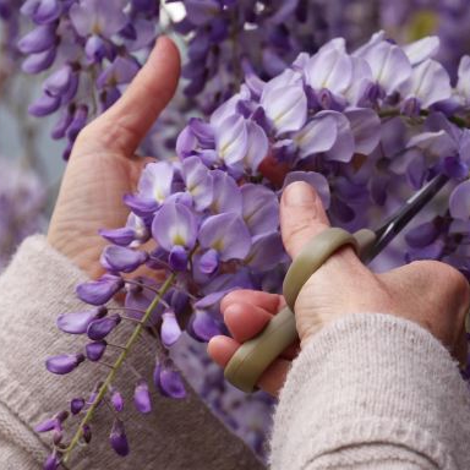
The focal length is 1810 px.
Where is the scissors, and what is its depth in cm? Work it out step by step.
Pixel: (305, 269)
Opposite edges: (227, 377), (440, 174)
Size in pixels = sqrt((440 - 227)^2 + (377 - 174)^2) = 294 px
Actual size: about 13.8 cm
Distance from the camera = focal length * actual size / size in pixels = 1810 * 13.8 / 294 = 85.0 cm
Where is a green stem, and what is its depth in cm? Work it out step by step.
Pixel: (115, 366)
Opposite edges: (61, 459), (174, 273)
Size in pixels = sqrt((174 - 61)^2 + (459 - 273)^2) = 218 px
Actual size: about 10.3 cm
Distance from the camera = focal length * actual size / size in pixels = 1810 * 10.3 / 218 = 85.5 cm
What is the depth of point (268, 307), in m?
0.867
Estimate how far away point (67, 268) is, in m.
0.968
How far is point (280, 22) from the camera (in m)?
1.069
